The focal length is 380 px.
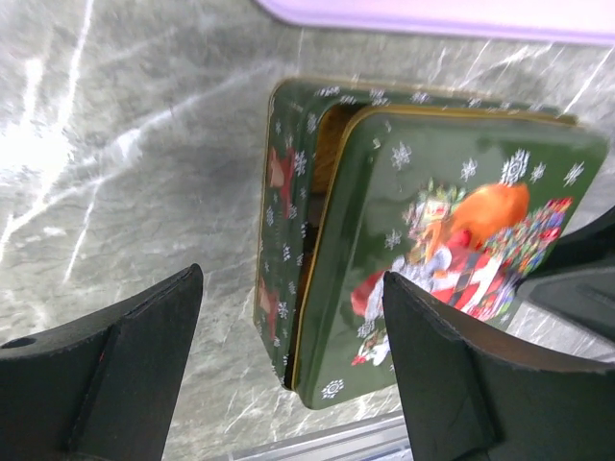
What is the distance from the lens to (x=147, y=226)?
198 millimetres

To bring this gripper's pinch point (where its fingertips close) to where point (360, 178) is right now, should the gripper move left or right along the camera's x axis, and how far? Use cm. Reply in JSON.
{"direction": "right", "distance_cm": 2.7}

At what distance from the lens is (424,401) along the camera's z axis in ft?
0.32

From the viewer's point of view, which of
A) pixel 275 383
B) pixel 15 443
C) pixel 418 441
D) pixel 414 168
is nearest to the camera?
pixel 15 443

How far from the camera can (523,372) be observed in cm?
5.5

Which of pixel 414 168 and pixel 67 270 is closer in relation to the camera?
pixel 414 168

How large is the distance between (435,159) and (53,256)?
0.617 feet

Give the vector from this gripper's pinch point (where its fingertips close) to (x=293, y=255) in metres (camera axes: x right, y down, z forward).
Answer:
(0.000, -0.007, 0.026)

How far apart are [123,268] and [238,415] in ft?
0.55

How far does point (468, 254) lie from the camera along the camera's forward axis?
0.20 metres

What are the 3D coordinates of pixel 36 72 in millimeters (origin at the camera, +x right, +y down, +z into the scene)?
(-109, -65, 150)

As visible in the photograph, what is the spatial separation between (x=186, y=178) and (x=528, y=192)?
0.18 metres

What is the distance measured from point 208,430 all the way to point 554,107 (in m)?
0.36

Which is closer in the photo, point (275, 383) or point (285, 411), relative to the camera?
point (275, 383)

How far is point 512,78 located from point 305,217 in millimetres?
189

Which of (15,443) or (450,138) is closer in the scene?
(15,443)

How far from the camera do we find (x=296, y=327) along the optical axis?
19.1 centimetres

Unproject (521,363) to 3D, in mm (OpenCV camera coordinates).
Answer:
(35, 21, 60)

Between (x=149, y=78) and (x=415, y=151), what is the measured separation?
12.1cm

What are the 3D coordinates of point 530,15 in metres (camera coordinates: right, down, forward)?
(0.136, -0.132, 0.225)

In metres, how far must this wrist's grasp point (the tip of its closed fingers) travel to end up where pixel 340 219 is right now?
0.03

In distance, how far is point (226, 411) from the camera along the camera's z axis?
11.56 inches

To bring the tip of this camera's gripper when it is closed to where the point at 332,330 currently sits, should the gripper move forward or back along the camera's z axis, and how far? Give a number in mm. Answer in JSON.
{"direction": "forward", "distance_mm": 34}

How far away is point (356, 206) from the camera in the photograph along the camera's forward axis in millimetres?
152

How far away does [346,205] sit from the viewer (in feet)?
0.51

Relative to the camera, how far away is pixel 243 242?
0.742 ft

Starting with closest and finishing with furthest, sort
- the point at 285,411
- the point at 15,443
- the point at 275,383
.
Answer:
1. the point at 15,443
2. the point at 275,383
3. the point at 285,411
